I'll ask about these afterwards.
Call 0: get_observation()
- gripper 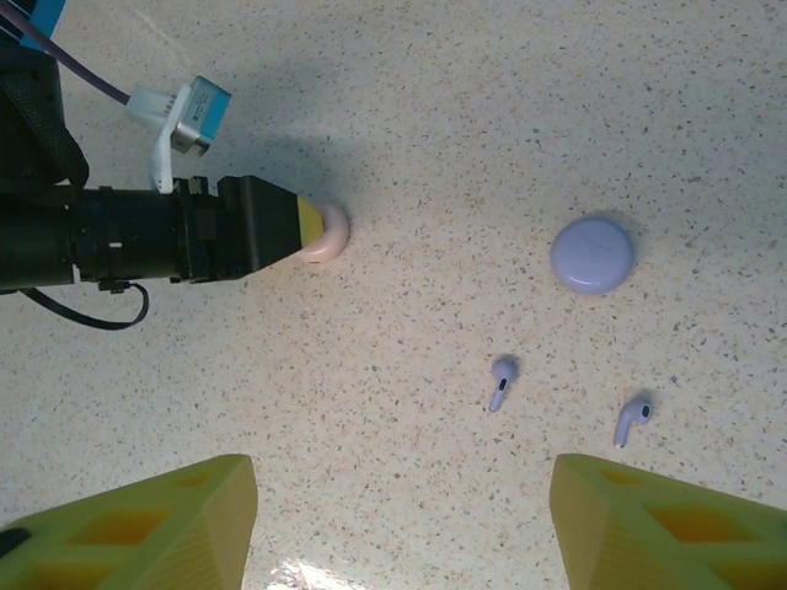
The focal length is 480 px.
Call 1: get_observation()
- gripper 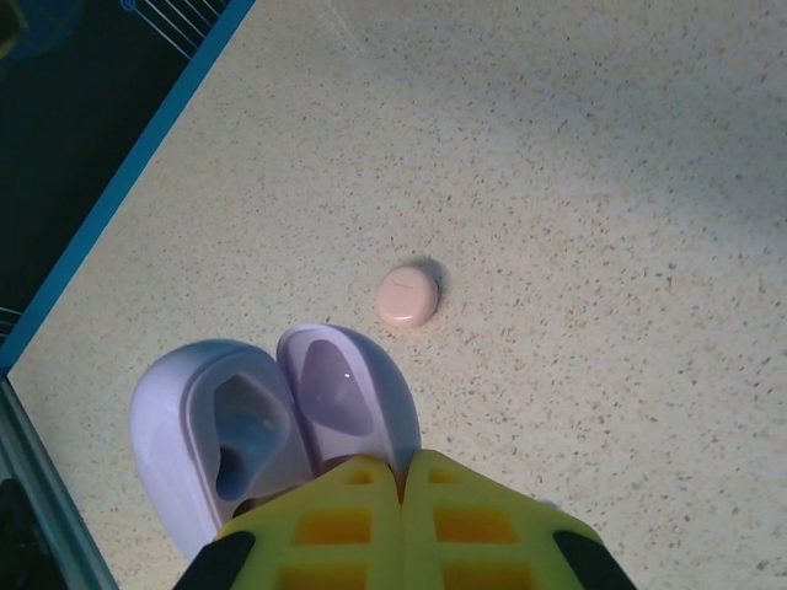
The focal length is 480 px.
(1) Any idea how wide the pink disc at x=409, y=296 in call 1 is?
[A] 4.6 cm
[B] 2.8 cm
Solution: A
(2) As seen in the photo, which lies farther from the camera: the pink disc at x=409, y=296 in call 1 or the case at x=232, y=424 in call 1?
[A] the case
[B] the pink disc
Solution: B
